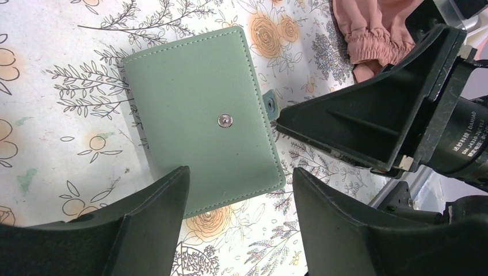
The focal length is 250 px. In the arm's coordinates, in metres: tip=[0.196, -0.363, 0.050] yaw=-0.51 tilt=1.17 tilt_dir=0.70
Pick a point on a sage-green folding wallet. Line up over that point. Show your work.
Sage-green folding wallet: at (192, 75)
Going straight down, the gripper lands at: (241, 171)
Gap right in the picture ~ -0.032 m
Gap up in the picture ~ 0.054 m
Picture right, in the arm's axes = (cos(yaw), sin(yaw)) = (cos(-0.51), sin(-0.51)) = (0.873, -0.488)
Picture up, in the arm's axes = (-sin(yaw), cos(yaw)) = (0.488, 0.873)
Move = gap right * picture right + gap up * picture up = -0.032 * (0.873, -0.488) + 0.054 * (0.488, 0.873) = (-0.002, 0.063) m
New position = tip + move = (0.196, -0.363) + (-0.002, 0.063) = (0.194, -0.300) m
Length of the move = sqrt((-0.002)**2 + 0.063**2) = 0.063 m
Lined up before the move (within 0.02 m)? 0.063 >= 0.02, so no
